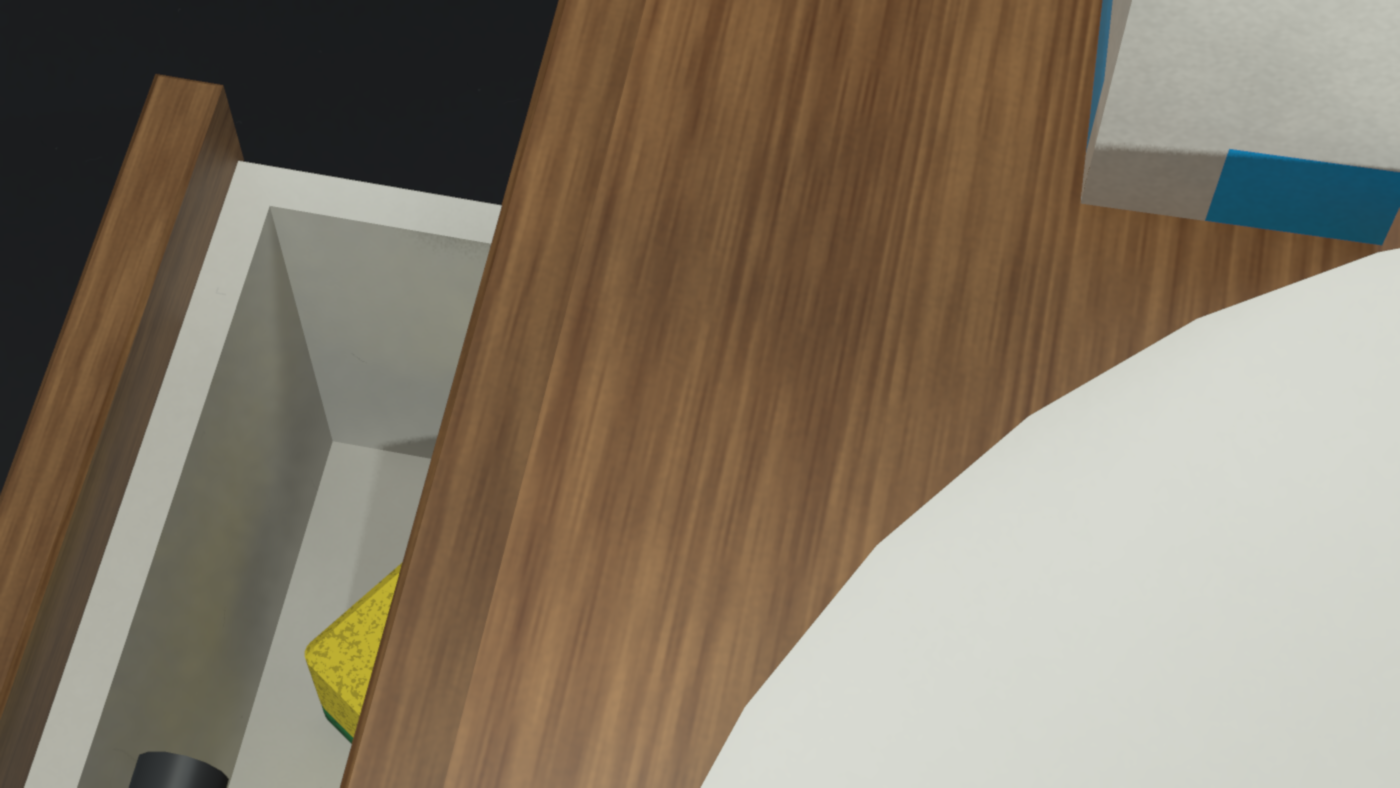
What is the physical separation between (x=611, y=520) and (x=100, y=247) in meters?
0.204

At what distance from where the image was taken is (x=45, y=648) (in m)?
0.387

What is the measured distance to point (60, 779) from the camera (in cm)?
38.9

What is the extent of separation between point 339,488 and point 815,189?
0.281 meters

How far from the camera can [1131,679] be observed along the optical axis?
212 millimetres

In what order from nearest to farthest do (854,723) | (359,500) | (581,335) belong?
(854,723) → (581,335) → (359,500)

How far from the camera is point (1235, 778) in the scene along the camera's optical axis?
211mm

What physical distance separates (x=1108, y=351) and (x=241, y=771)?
28.6 centimetres

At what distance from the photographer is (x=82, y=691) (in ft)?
1.300

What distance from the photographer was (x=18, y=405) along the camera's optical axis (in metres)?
1.161

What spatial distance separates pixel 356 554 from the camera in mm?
506

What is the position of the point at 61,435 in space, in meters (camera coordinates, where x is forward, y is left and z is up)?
(0.394, 0.100, -0.007)

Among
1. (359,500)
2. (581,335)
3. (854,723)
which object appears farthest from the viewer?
(359,500)

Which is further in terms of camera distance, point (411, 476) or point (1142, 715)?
point (411, 476)

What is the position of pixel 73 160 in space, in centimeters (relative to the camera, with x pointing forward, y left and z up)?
(100.3, 25.0, 9.3)

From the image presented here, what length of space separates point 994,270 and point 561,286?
0.046 metres

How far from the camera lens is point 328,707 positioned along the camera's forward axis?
478 mm

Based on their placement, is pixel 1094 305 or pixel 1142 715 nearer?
pixel 1142 715

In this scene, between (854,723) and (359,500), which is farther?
(359,500)

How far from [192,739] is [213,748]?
1.6cm

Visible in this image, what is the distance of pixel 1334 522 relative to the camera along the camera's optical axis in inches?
8.62

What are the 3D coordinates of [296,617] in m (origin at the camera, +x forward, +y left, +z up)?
(0.500, 0.080, -0.045)

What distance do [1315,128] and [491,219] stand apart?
22.8 cm
